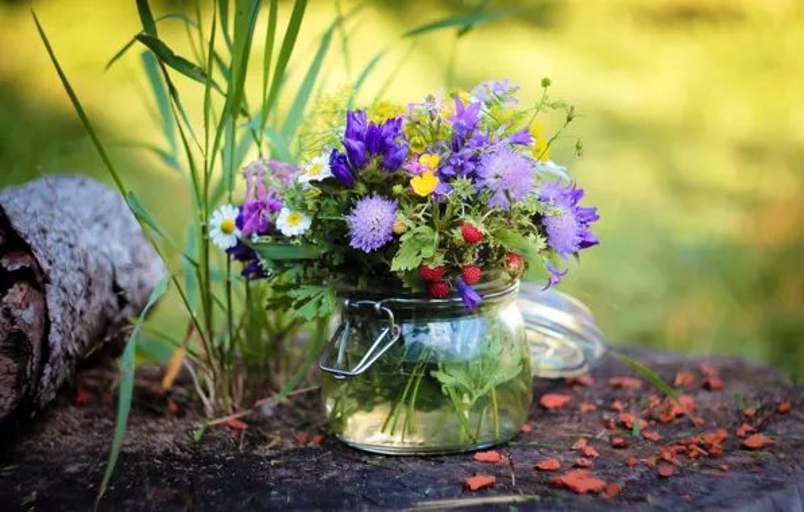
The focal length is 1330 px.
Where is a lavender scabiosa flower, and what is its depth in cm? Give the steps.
Position in the image: (568, 220)
Opposite edges: (556, 181), (578, 251)
Apparent span = √((578 - 556)² + (251 - 181)²) = 73 px
Real span ≈ 3.5 cm
Distance = focal length × real span / apparent span = 1330 × 3.5 / 73 = 63.8 cm
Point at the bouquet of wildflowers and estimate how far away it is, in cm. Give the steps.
Position in the image: (410, 200)
Opposite edges: (211, 232), (567, 178)
Apparent span = √((567 - 211)² + (232 - 178)²) = 360 px
Real span ≈ 16.8 cm
Distance = focal length × real span / apparent span = 1330 × 16.8 / 360 = 62.1 cm
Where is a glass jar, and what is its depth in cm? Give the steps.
Position in the image: (428, 371)
Opposite edges: (323, 379), (528, 360)
Apparent span = √((528 - 323)² + (379 - 360)²) = 206 px
Real span ≈ 9.9 cm
Distance = focal length × real span / apparent span = 1330 × 9.9 / 206 = 63.9 cm
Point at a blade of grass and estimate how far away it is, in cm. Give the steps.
Position in the image: (127, 387)
Opposite edges: (100, 497), (159, 279)
Apparent span = √((159 - 100)² + (497 - 279)²) = 226 px
Real span ≈ 10.1 cm
Distance = focal length × real span / apparent span = 1330 × 10.1 / 226 = 59.4 cm
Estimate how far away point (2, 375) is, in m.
0.630
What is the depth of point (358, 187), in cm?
60.8
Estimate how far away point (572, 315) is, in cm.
74.3
